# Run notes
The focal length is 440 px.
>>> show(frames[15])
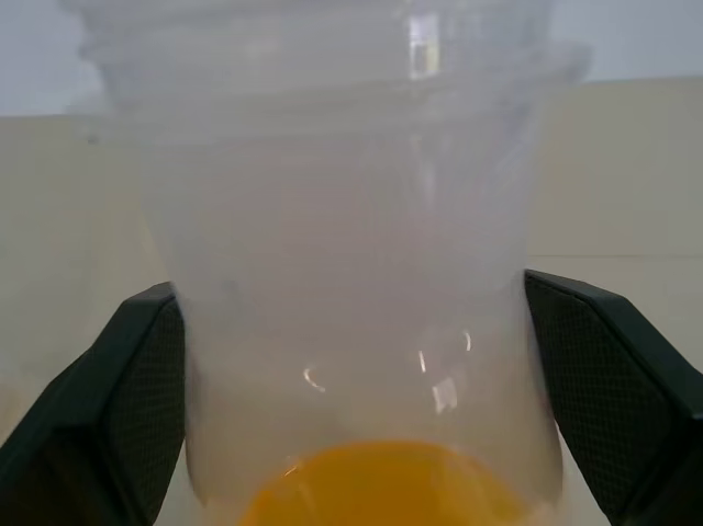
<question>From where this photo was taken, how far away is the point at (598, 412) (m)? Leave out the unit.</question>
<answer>0.064</answer>
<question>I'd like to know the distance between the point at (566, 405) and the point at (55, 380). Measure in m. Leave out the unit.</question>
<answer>0.081</answer>
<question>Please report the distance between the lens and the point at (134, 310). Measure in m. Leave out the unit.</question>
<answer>0.072</answer>
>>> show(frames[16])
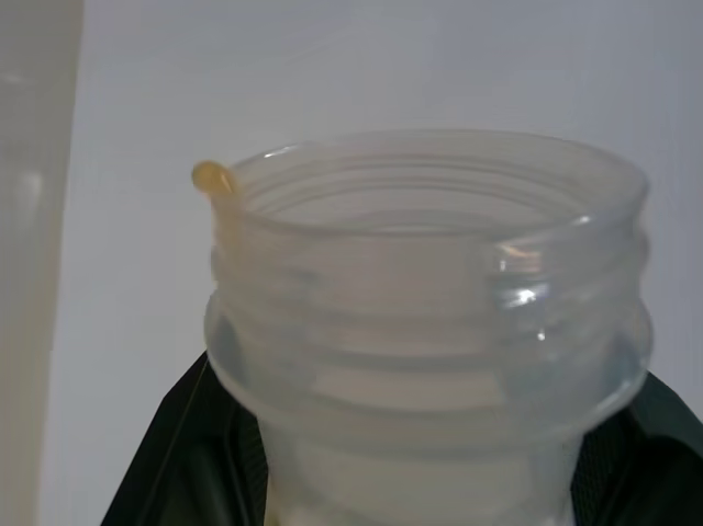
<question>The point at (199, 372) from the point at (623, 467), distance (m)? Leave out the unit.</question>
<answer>0.068</answer>
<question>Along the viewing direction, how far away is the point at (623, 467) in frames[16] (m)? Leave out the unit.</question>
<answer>0.063</answer>
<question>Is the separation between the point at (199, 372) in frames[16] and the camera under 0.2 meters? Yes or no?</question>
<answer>yes</answer>
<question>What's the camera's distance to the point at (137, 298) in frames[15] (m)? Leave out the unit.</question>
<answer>0.078</answer>
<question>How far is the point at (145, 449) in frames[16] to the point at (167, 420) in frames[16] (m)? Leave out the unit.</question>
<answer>0.005</answer>
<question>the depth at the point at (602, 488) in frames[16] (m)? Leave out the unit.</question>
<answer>0.067</answer>
